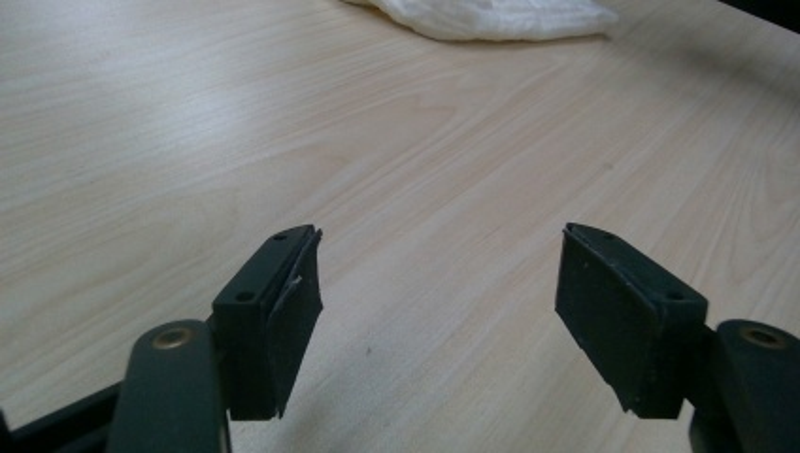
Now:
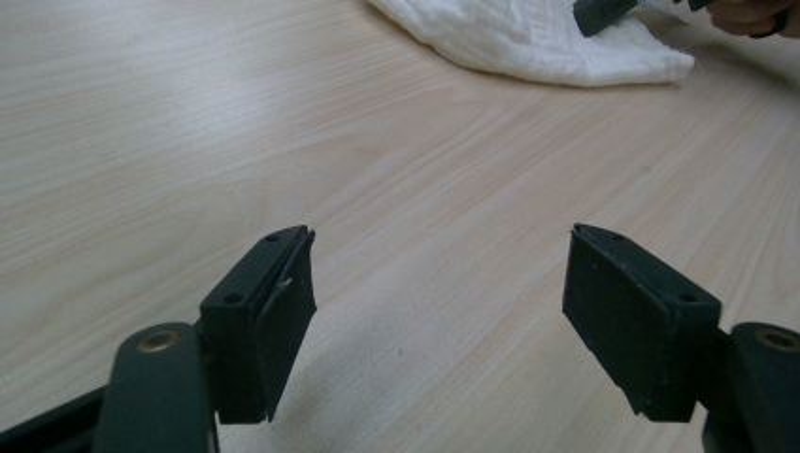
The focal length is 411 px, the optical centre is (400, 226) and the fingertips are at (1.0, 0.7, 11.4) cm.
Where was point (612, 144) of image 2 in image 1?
[575, 143]
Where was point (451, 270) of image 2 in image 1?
[419, 270]
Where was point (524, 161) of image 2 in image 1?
[491, 162]
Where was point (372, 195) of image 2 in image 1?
[341, 200]
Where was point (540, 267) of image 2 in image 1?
[506, 263]
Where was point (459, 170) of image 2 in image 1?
[427, 173]
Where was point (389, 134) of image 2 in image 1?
[358, 141]
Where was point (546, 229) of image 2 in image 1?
[512, 227]
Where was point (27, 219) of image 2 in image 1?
out of view
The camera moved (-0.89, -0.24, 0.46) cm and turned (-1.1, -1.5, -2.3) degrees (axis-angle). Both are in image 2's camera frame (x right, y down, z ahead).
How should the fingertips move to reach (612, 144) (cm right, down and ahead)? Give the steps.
Match in image 1: (575, 143)
Lens distortion: small
With the camera's turn undone = (575, 143) rotated by (1.1, 1.5, 2.3) degrees = (592, 141)
Disparity in x = 592 - 612 = -20 px
Pixels from centre = 592 - 400 = 192 px
Depth = (focal length × move right - pixels from centre × move ahead) / disparity = (411 × (-0.89) - 192 × 0.46) / (-20) = (-365.79 - 88.32) / (-20) = -454.11 / (-20) = 22.7 cm
Right of the camera = (x - centre x) × depth / focal length = (612 - 400) × 22.7 / 411 = 11.7 cm
Down from the camera = (y - centre y) × depth / focal length = (144 - 226) × 22.7 / 411 = -4.5 cm
From the fingertips = (right, down, depth) - fingertips = (11.7, -4.5, 22.7) - (1.0, 0.7, 11.4) = (10.7, -5.2, 11.3) cm
If I closed now, would that point be between the fingertips? no
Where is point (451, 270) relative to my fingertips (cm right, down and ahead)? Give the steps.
Match in image 1: (419, 270)
Lens distortion: small
With the camera's turn undone = (419, 270) rotated by (1.1, 1.5, 2.3) degrees = (428, 263)
Disparity in x = 428 - 451 = -23 px
Pixels from centre = 428 - 400 = 28 px
Depth = (focal length × move right - pixels from centre × move ahead) / disparity = (411 × (-0.89) - 28 × 0.46) / (-23) = (-365.79 - 12.88) / (-23) = -378.67 / (-23) = 16.5 cm
Right of the camera = (x - centre x) × depth / focal length = (451 - 400) × 16.5 / 411 = 2.0 cm
Down from the camera = (y - centre y) × depth / focal length = (270 - 226) × 16.5 / 411 = 1.8 cm
From the fingertips = (right, down, depth) - fingertips = (2.0, 1.8, 16.5) - (1.0, 0.7, 11.4) = (1.0, 1.1, 5.1) cm
If I closed now, would that point be between the fingertips? no
